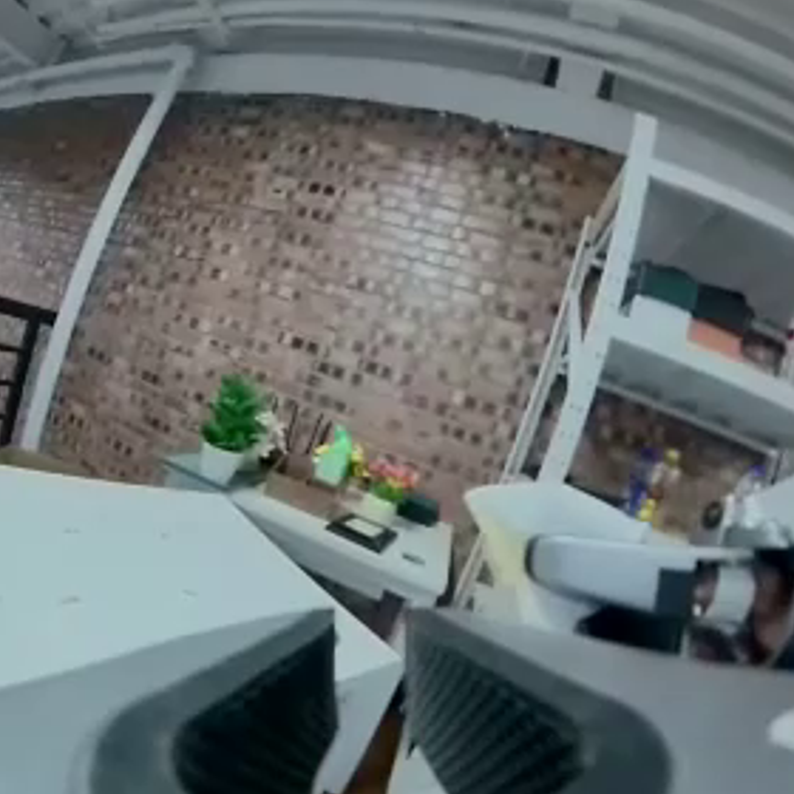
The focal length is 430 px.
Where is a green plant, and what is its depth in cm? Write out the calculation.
Position in the image: (236, 409)
Endpoints: (225, 450), (250, 384)
Size in pixels = √((250 − 225)² + (450 − 384)²) = 71 px
Physical size ≈ 17.9 cm
Distance = focal length × physical size ÷ size in pixels = 430 × 17.9 ÷ 71 = 108.4 cm
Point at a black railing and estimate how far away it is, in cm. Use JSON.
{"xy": [29, 316], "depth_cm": 178.8}
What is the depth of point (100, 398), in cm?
192.9
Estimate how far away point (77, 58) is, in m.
2.415
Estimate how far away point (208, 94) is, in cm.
195.7
